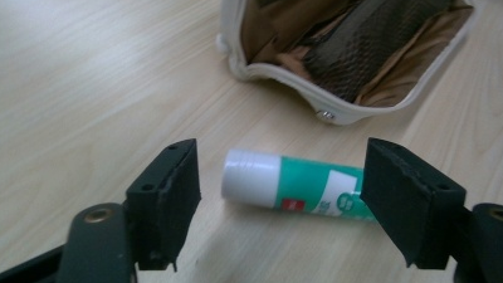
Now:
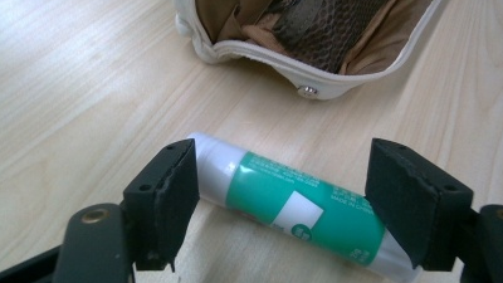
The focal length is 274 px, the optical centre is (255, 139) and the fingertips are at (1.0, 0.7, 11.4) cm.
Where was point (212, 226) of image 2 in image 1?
[229, 220]
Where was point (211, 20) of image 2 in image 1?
[251, 45]
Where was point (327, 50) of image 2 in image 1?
[346, 83]
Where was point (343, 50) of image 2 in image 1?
[360, 84]
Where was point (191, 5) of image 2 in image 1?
[236, 30]
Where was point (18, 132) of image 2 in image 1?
[69, 118]
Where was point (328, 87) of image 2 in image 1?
[344, 114]
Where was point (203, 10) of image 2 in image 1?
[245, 36]
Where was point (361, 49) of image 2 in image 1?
[375, 85]
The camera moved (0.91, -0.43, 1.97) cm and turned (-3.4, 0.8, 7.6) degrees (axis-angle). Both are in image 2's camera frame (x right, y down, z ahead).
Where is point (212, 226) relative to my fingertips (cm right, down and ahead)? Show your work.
In image 1: (229, 220)
Lens distortion: small
With the camera's turn undone = (229, 220) rotated by (3.4, -0.8, -7.6) degrees = (235, 206)
Shift in x = 235 − 212 = 23 px
Pixels from centre = 235 − 255 = -20 px
Depth = (focal length × move right − pixels from centre × move ahead) ÷ shift = (274 × 0.91 − (-20) × 1.97) ÷ 23 = (249.34 − (-39.4)) ÷ 23 = 288.74 ÷ 23 = 12.6 cm
Right of the camera = (x − centre x) × depth ÷ focal length = (212 − 255) × 12.6 ÷ 274 = -2.0 cm
Down from the camera = (y − centre y) × depth ÷ focal length = (226 − 139) × 12.6 ÷ 274 = 4.0 cm
From the fingertips = (right, down, depth) − fingertips = (-2.0, 4.0, 12.6) − (1.0, 0.7, 11.4) = (-3.0, 3.3, 1.2) cm
Between the fingers? no
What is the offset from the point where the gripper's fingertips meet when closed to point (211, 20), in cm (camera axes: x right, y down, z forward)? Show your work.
In image 1: (251, 45)
Lens distortion: small
With the camera's turn undone = (251, 45) rotated by (3.4, -0.8, -7.6) degrees = (233, 28)
Shift in x = 233 − 211 = 22 px
Pixels from centre = 233 − 255 = -22 px
Depth = (focal length × move right − pixels from centre × move ahead) ÷ shift = (274 × 0.91 − (-22) × 1.97) ÷ 22 = (249.34 − (-43.34)) ÷ 22 = 292.68 ÷ 22 = 13.3 cm
Right of the camera = (x − centre x) × depth ÷ focal length = (211 − 255) × 13.3 ÷ 274 = -2.1 cm
Down from the camera = (y − centre y) × depth ÷ focal length = (20 − 139) × 13.3 ÷ 274 = -5.8 cm
From the fingertips = (right, down, depth) − fingertips = (-2.1, -5.8, 13.3) − (1.0, 0.7, 11.4) = (-3.1, -6.5, 1.9) cm
Between the fingers? no
